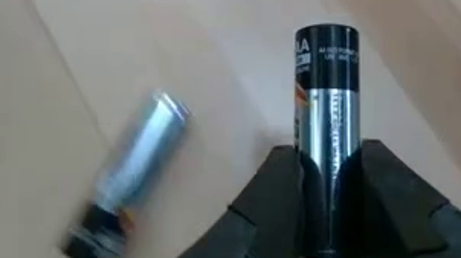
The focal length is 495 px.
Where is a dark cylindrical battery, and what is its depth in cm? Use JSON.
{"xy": [329, 135], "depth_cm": 9.3}
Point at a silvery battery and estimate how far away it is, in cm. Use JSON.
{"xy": [130, 179], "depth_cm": 13.6}
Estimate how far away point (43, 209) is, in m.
0.137
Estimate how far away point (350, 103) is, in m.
0.095
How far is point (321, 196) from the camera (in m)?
0.090
